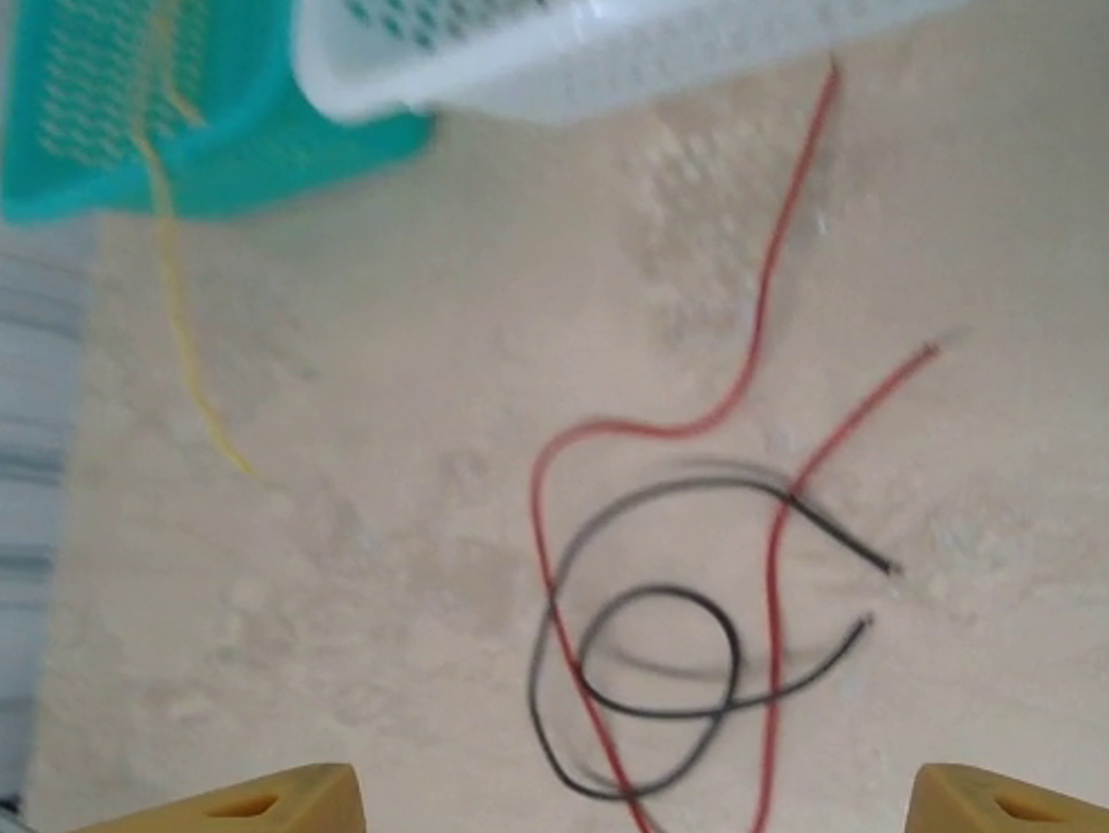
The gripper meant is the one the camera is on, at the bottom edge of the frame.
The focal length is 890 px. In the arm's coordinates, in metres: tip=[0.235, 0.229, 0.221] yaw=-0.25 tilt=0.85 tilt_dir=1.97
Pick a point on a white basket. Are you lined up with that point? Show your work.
White basket: at (398, 30)
Where the gripper would land if lowered straight down: (1037, 703)
Error right in the picture ≈ -0.192 m
Error up in the picture ≈ 0.251 m
Picture right, in the arm's axes = (cos(yaw), sin(yaw)) = (cos(-0.25), sin(-0.25)) = (0.969, -0.247)
Picture up, in the arm's axes = (-sin(yaw), cos(yaw)) = (0.247, 0.969)
Move = error right × picture right + error up × picture up = -0.192 × (0.969, -0.247) + 0.251 × (0.247, 0.969) = (-0.124, 0.291) m
New position = tip + move = (0.235, 0.229) + (-0.124, 0.291) = (0.111, 0.520) m
Distance to move = √((-0.124)² + 0.291²) = 0.316 m
Lined up (within 0.02 m)? 0.316 ≥ 0.02, so no
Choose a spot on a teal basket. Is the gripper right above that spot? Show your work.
Teal basket: at (259, 149)
Where the gripper would land if lowered straight down: (1037, 703)
Error right in the picture ≈ -0.278 m
Error up in the picture ≈ 0.229 m
Picture right, in the arm's axes = (cos(yaw), sin(yaw)) = (cos(-0.25), sin(-0.25)) = (0.969, -0.247)
Picture up, in the arm's axes = (-sin(yaw), cos(yaw)) = (0.247, 0.969)
Move = error right × picture right + error up × picture up = -0.278 × (0.969, -0.247) + 0.229 × (0.247, 0.969) = (-0.213, 0.291) m
New position = tip + move = (0.235, 0.229) + (-0.213, 0.291) = (0.022, 0.520) m
Distance to move = √((-0.213)² + 0.291²) = 0.361 m
Lined up (within 0.02 m)? 0.361 ≥ 0.02, so no
